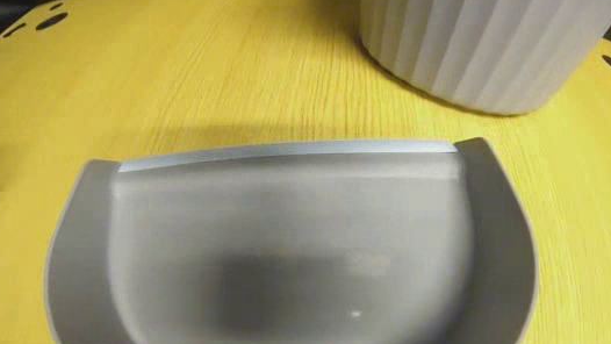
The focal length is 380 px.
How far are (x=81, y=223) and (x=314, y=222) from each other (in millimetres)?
114

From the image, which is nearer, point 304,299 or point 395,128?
point 304,299

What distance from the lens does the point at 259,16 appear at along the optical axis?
34.2 centimetres

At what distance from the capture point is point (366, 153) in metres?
0.184

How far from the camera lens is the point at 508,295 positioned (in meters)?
0.132

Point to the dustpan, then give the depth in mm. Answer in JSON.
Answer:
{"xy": [290, 280], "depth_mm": 163}

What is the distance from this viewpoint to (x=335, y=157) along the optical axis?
0.602ft

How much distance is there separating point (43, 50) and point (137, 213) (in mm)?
329

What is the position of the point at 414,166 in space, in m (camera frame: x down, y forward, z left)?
(-0.005, 0.186, -0.055)

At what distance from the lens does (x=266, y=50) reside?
301mm

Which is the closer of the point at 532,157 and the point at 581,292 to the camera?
the point at 581,292

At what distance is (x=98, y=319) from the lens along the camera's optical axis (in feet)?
0.441

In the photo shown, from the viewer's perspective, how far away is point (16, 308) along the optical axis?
0.160 meters

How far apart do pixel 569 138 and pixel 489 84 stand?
3.70 inches

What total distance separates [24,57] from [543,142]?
20.74 inches

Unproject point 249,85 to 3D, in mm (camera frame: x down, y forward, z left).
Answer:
(-75, 271, 40)

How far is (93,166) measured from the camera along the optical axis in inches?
6.76
